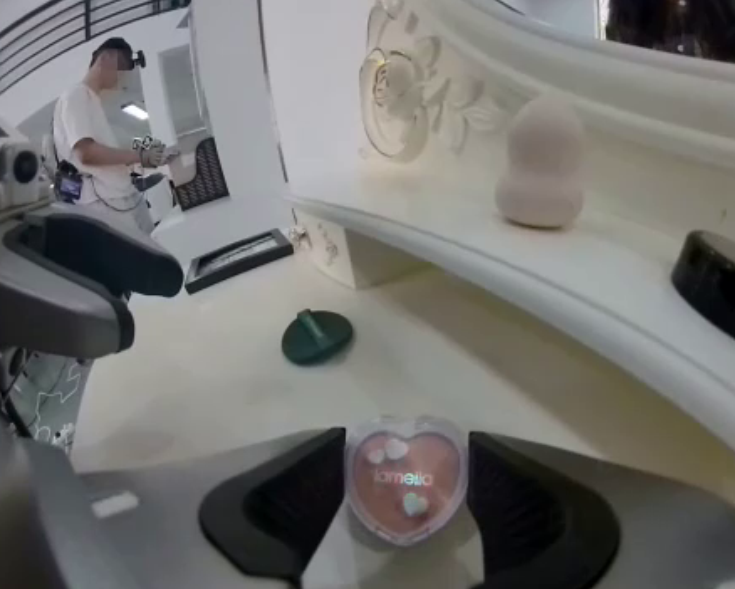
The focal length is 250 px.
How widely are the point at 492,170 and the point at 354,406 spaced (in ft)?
0.68

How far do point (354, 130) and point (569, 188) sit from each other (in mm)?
336

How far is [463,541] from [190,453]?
0.16m

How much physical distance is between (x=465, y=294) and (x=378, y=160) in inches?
8.38

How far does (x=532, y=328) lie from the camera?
168 mm

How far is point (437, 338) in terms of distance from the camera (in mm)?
179

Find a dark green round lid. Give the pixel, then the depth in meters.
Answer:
[316,334], 0.186 meters

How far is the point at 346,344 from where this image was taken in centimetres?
18.9

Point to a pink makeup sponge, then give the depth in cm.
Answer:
(542,166), 8.3 cm

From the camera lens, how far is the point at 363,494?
89 millimetres

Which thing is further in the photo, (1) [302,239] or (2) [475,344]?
(1) [302,239]

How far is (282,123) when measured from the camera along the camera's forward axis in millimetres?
870

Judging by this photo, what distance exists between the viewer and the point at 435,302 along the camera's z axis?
8.46 inches

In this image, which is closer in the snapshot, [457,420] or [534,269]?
[534,269]

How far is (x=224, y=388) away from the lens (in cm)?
17.1

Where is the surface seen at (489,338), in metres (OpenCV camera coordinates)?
(0.089, 0.032, 0.169)

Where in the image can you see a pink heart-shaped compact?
(406, 479)

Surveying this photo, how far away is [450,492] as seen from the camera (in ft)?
0.26

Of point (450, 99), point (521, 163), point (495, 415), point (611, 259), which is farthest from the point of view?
point (450, 99)

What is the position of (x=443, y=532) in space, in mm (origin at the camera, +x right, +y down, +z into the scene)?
(28, 101, 78)
